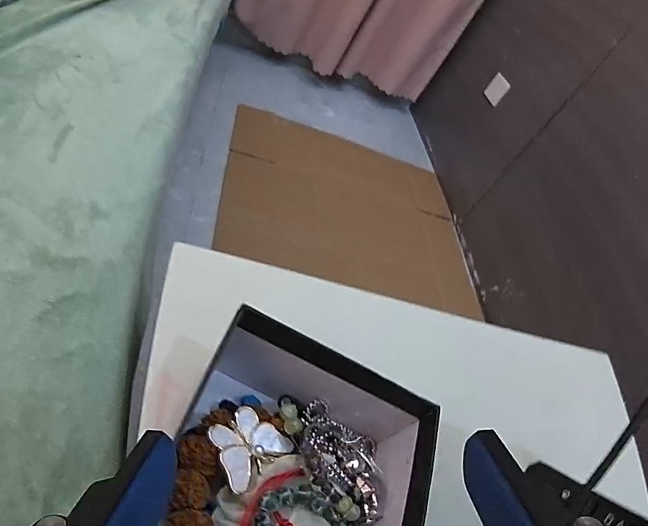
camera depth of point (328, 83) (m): 1.55
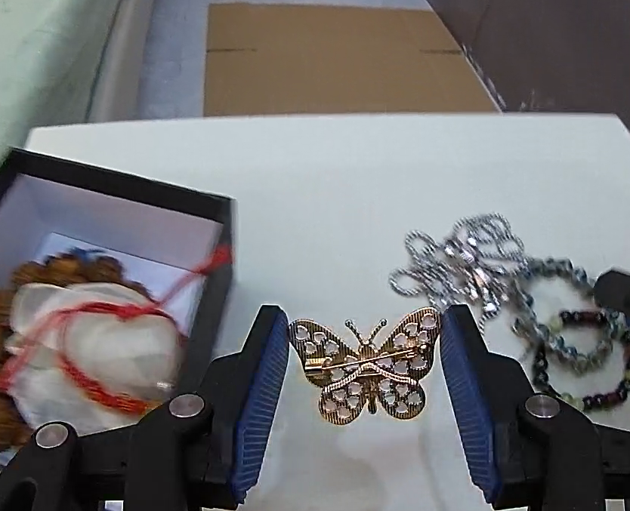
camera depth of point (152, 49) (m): 0.99
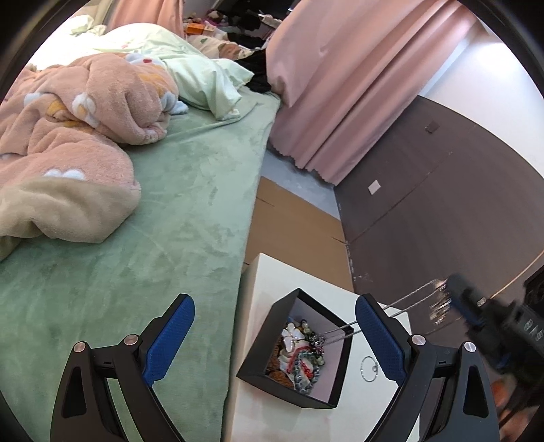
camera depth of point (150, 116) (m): 0.24
